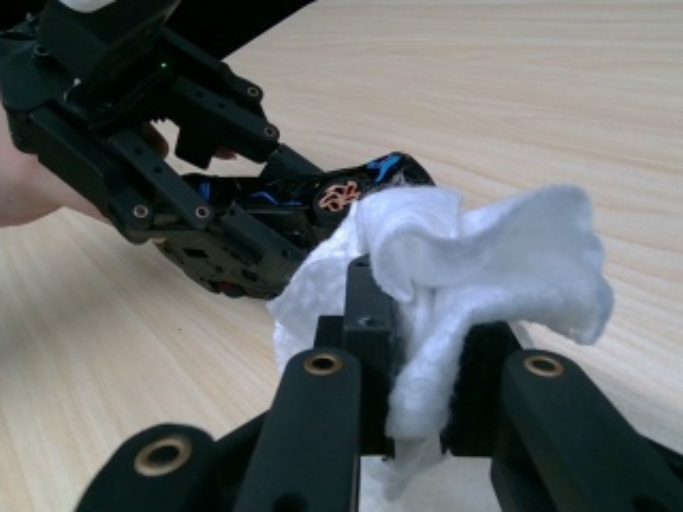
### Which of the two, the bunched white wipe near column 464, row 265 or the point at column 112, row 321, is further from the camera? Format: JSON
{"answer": "point at column 112, row 321"}

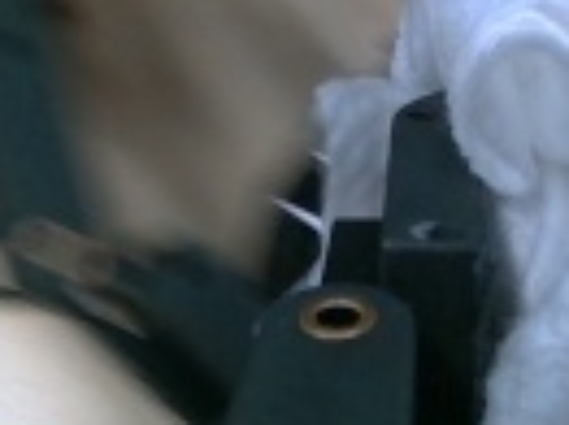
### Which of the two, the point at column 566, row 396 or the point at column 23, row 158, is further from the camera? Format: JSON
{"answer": "point at column 23, row 158"}

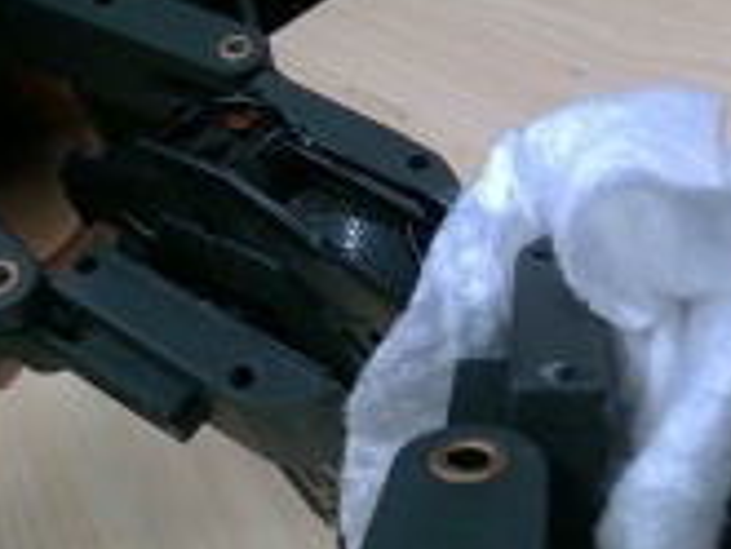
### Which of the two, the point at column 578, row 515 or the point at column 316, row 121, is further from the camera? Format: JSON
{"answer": "point at column 316, row 121"}

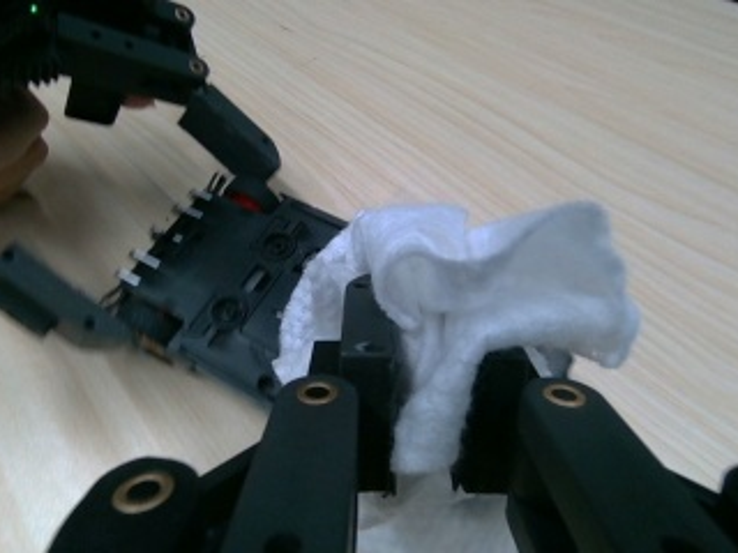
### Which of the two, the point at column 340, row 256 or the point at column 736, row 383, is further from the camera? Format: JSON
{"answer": "point at column 736, row 383"}

